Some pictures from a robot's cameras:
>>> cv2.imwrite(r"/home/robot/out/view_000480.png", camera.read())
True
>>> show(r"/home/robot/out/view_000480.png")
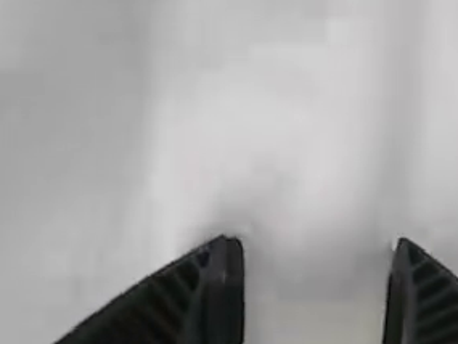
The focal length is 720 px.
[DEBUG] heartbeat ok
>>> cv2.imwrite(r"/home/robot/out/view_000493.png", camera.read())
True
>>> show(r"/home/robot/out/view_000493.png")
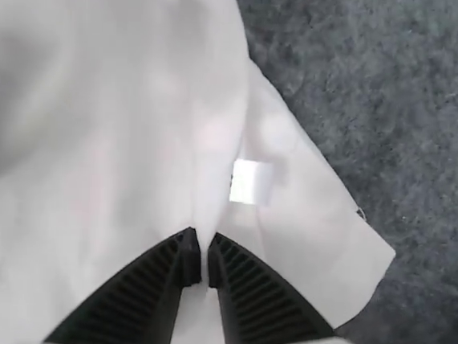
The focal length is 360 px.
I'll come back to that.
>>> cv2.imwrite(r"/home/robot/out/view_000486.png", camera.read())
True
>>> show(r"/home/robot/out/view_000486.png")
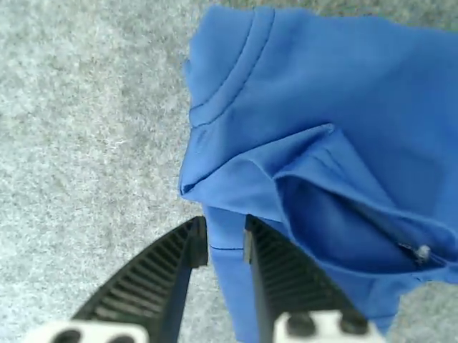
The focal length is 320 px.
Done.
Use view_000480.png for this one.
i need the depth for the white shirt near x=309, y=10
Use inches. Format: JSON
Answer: {"estimate_in": 5.2}
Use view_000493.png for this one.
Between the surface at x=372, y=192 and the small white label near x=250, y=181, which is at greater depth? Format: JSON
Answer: {"estimate": "surface at x=372, y=192"}
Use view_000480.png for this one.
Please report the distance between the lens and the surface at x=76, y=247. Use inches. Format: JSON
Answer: {"estimate_in": 6.2}
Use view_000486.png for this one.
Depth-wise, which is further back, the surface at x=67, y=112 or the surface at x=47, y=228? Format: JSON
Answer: {"estimate": "surface at x=47, y=228"}
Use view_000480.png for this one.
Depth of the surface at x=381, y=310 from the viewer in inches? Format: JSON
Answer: {"estimate_in": 5.8}
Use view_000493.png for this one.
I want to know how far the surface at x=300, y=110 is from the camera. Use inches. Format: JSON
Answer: {"estimate_in": 6.2}
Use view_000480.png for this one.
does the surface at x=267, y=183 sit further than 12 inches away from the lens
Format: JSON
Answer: {"estimate": false}
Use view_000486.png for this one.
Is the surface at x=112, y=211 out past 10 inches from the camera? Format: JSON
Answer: {"estimate": false}
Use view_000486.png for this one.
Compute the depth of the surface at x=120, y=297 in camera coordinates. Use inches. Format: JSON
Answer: {"estimate_in": 3.4}
